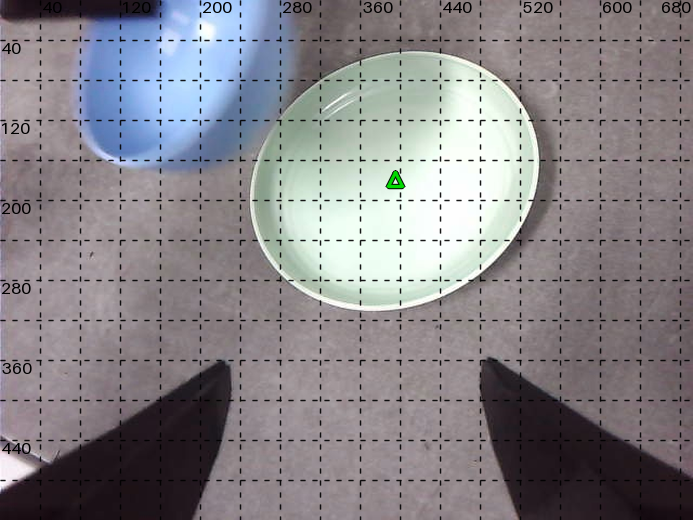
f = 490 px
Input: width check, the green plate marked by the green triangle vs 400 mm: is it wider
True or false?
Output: False
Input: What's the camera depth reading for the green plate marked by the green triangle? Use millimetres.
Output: 353 mm
